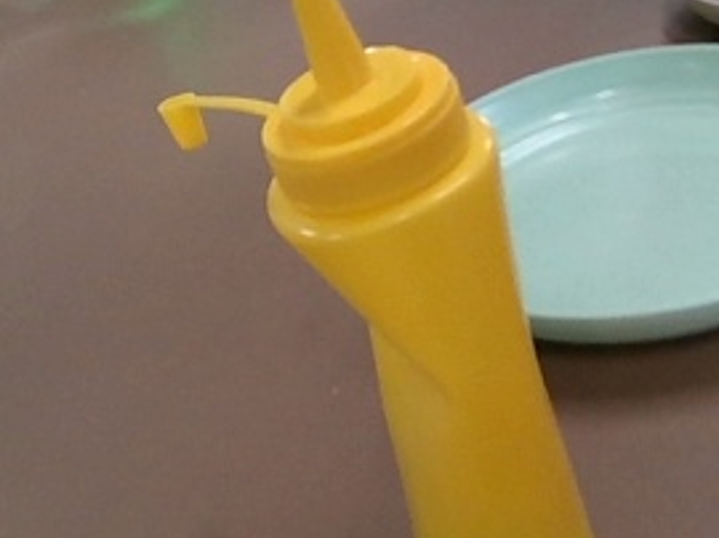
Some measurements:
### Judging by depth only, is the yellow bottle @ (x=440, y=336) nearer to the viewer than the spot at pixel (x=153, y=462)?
Yes.

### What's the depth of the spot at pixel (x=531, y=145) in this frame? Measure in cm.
45cm.

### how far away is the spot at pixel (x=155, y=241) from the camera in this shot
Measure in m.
0.50m.

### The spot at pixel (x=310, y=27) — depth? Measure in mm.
192mm.

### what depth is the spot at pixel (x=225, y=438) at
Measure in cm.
36cm.

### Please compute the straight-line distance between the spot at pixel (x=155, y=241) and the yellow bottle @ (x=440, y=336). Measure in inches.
12in.

